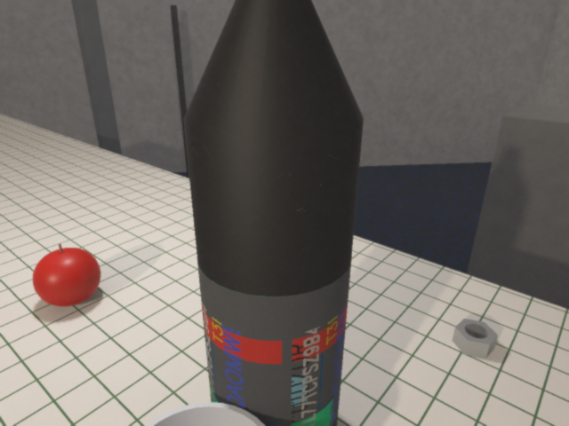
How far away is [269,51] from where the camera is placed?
0.531ft

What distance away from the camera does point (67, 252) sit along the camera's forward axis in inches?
16.46

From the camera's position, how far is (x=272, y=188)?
16.9 cm

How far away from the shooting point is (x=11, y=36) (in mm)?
3138

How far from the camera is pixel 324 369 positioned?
0.225 m

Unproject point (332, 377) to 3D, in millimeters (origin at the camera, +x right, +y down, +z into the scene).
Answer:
(28, 97, 234)

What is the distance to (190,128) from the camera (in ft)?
0.583

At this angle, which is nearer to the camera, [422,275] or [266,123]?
[266,123]

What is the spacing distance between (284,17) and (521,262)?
154.2 centimetres

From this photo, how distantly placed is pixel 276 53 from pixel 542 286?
1576 millimetres

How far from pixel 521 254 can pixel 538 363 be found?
4.011ft

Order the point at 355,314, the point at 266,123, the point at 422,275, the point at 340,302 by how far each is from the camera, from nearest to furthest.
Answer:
the point at 266,123
the point at 340,302
the point at 355,314
the point at 422,275

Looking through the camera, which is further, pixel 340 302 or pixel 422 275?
pixel 422 275

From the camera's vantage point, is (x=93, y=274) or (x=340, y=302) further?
(x=93, y=274)

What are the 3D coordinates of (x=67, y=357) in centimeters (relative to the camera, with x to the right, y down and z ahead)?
(-19.7, 13.1, 36.4)

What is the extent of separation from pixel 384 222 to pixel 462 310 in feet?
7.882

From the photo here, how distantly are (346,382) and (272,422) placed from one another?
0.422 ft

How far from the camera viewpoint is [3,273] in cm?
48.8

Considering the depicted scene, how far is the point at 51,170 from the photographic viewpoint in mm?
848

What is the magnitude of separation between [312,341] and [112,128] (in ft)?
6.295

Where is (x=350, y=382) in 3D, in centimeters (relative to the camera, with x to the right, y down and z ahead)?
(5.6, 14.4, 34.0)

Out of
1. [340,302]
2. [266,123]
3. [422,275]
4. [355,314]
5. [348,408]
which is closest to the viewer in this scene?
[266,123]

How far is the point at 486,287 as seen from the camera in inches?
18.43
